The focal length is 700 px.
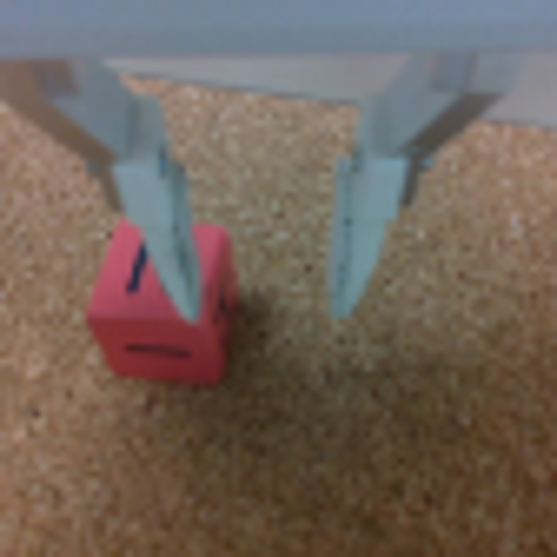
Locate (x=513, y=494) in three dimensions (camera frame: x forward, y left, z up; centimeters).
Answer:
(19.1, -6.2, -5.8)

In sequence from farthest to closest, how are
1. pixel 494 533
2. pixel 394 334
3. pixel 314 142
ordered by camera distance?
pixel 314 142
pixel 394 334
pixel 494 533

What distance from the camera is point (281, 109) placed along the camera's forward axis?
0.288 m

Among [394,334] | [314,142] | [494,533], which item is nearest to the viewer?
[494,533]

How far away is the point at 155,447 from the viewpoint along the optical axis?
203mm

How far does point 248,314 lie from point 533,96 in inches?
5.94

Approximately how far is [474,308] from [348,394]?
0.052 m

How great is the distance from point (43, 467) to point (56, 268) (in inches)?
2.82

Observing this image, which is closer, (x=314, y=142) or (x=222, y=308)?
(x=222, y=308)

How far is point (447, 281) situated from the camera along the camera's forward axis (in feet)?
0.767

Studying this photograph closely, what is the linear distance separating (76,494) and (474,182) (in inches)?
6.80

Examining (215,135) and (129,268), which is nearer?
(129,268)

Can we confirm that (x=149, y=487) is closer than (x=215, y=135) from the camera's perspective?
Yes

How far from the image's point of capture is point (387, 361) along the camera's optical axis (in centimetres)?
21.7

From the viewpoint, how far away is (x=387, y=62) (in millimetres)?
295

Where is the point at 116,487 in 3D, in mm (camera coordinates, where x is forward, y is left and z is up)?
(196, 47, -58)

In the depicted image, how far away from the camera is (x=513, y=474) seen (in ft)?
0.638

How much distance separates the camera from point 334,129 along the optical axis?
0.919ft

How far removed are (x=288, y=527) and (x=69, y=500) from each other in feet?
0.200

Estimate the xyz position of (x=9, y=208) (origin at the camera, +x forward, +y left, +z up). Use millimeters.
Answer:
(259, 101, 26)

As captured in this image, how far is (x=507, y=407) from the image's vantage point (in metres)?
0.206

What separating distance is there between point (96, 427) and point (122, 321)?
0.126 ft

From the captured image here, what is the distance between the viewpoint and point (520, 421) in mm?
204
